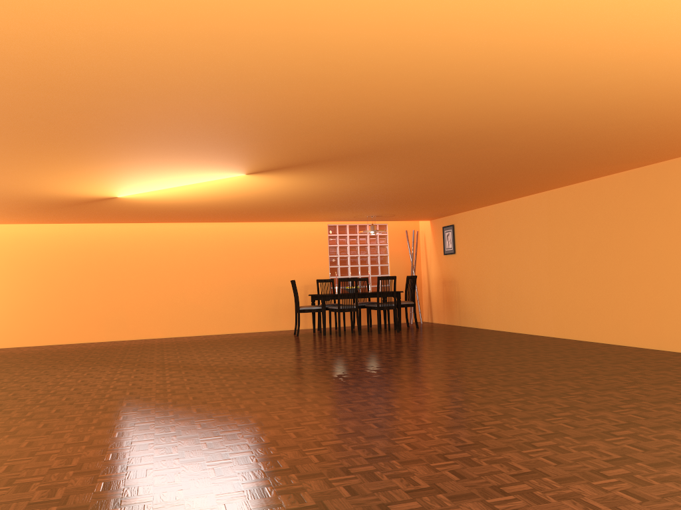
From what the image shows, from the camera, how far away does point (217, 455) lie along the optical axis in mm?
2584

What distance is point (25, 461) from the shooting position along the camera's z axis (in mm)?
2620

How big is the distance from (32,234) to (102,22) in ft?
24.1

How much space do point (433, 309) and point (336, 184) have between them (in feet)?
15.0

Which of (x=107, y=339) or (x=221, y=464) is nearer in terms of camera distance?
(x=221, y=464)

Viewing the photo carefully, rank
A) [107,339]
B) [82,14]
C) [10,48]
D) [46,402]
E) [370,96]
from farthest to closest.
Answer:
[107,339], [46,402], [370,96], [10,48], [82,14]

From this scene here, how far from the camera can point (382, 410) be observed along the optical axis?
3352mm

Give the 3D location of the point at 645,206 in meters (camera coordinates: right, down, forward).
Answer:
(2.86, -0.46, 5.54)

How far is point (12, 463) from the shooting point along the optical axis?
8.52 ft

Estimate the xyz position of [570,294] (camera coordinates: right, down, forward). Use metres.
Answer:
(2.56, 0.44, 6.58)

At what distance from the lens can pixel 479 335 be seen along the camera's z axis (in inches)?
295

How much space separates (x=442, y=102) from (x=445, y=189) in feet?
10.7

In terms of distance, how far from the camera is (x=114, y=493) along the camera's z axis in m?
2.16

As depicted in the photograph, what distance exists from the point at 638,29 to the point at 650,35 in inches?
4.2

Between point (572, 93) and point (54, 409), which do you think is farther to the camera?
point (54, 409)

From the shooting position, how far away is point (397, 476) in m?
2.22

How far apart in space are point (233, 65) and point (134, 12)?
0.59 m

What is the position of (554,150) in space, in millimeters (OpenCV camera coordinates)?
(1695, -828, 4660)

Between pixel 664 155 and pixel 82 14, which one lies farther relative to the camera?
pixel 664 155

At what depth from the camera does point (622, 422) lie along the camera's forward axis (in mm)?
2876

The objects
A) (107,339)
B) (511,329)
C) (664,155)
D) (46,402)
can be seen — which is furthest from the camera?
(107,339)

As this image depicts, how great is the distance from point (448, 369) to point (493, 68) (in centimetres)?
270

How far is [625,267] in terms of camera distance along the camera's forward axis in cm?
579
